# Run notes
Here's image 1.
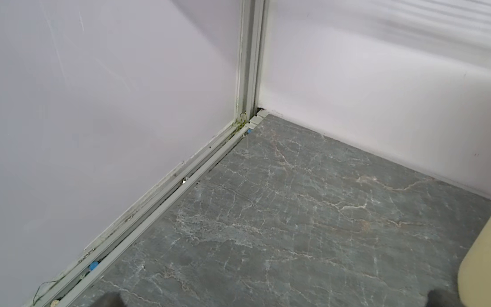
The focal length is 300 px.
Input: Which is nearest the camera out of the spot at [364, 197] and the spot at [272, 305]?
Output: spot at [272, 305]
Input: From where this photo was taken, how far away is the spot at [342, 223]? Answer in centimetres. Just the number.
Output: 38.1
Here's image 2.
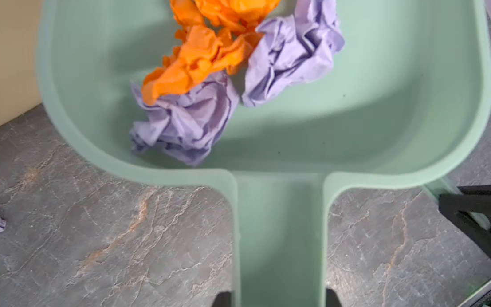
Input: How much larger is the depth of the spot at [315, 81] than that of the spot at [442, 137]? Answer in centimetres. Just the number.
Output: 2.4
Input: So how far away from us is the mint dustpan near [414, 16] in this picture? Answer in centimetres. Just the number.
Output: 12.2
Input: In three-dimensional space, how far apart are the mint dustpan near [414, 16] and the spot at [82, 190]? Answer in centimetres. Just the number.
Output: 33.5
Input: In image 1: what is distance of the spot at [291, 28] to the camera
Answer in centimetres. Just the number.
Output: 49.2
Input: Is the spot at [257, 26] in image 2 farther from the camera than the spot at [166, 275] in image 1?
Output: no
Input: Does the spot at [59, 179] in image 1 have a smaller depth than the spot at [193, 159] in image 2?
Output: no
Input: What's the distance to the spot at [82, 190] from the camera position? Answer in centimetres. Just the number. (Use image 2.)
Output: 33.3
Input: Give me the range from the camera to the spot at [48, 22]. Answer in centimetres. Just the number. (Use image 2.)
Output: 9.2
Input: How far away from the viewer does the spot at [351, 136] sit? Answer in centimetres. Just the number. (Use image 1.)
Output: 52.2
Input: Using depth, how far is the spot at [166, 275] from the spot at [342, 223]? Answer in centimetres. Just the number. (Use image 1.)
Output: 21.6
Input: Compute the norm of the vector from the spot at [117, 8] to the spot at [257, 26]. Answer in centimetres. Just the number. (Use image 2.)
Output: 5.5
